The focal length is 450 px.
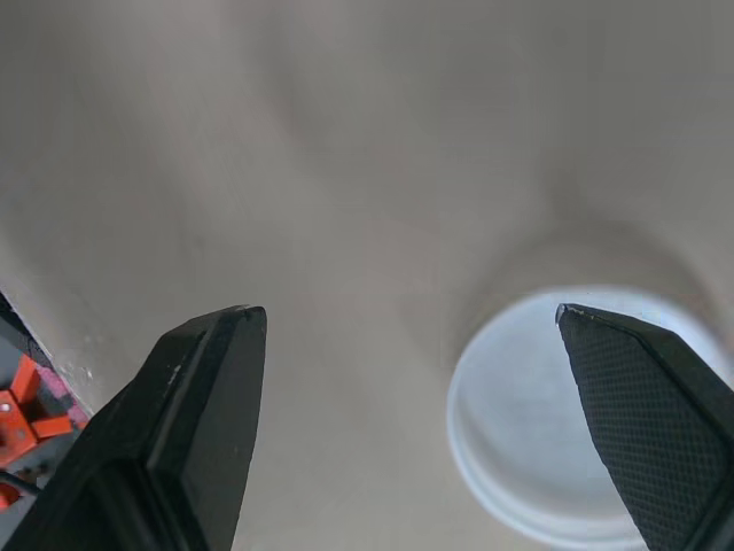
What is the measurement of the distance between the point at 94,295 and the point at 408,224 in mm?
103

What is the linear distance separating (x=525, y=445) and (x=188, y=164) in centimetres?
12.3

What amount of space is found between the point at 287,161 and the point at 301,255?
2.6 cm

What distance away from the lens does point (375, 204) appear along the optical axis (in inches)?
4.78

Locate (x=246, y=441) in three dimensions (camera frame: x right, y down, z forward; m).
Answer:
(-0.022, 0.030, 0.081)

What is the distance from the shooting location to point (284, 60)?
121mm

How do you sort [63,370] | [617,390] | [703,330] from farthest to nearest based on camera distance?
1. [63,370]
2. [703,330]
3. [617,390]

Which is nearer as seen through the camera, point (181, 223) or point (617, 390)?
point (617, 390)

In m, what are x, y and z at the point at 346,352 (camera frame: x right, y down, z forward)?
(-0.006, 0.021, 0.127)

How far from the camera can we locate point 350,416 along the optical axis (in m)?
0.13

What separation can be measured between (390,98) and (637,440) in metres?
0.09

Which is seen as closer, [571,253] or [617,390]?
[617,390]

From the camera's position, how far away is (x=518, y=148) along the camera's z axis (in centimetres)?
11.3

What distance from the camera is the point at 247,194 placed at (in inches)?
5.03

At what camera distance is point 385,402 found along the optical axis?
0.414ft

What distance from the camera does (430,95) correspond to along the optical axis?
115mm

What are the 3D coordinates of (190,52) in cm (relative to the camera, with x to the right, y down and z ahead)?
(-5.0, -6.4, 12.6)

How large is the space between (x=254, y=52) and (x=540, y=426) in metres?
0.13

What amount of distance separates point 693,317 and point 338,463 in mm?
101

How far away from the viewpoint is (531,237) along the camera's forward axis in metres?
0.11

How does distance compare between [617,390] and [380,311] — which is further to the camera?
[380,311]

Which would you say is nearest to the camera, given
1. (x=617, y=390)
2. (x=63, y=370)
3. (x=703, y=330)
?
(x=617, y=390)

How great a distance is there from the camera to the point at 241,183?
0.13 m
